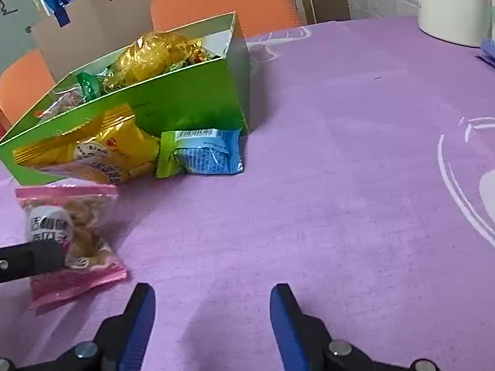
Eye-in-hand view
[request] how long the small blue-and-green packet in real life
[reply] 6.3 cm
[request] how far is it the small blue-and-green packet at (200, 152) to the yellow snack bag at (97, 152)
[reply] 7.3 cm
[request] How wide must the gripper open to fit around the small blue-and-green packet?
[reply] 3.4 cm
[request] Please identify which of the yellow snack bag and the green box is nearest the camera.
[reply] The yellow snack bag
